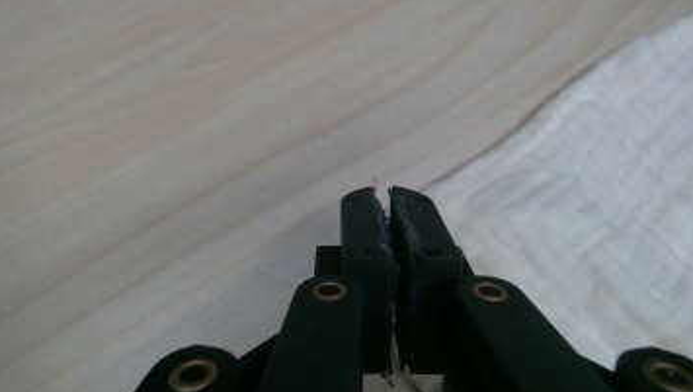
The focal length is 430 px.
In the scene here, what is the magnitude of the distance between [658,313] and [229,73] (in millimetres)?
150

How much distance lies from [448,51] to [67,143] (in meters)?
0.13

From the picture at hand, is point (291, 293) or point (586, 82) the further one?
point (586, 82)

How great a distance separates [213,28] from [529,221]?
131 millimetres

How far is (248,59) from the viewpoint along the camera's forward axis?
15.3 centimetres

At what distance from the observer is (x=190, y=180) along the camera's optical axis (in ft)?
0.43

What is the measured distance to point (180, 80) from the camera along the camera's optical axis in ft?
0.49

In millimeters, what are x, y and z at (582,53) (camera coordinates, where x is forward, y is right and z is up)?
(154, 86, 52)

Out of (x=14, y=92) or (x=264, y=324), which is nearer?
(x=264, y=324)

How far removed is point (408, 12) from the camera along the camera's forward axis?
16.4cm

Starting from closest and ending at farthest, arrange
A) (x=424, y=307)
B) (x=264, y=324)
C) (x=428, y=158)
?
(x=424, y=307)
(x=264, y=324)
(x=428, y=158)

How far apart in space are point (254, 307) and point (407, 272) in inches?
2.06

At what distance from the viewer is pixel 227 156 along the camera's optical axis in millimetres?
134

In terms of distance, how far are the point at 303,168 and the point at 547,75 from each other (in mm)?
93

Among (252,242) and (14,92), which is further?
(14,92)

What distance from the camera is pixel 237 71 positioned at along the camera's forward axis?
15.1 cm

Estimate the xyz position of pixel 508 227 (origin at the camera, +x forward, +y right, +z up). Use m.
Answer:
(0.124, 0.047, -0.009)

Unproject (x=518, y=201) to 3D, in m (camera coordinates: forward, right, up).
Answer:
(0.127, 0.052, -0.002)

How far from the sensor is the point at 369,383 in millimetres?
105

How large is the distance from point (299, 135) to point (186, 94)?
0.04m

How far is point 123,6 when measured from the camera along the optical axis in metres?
0.17

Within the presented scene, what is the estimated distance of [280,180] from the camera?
0.429 feet

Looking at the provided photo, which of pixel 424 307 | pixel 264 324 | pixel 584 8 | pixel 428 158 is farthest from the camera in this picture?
pixel 584 8
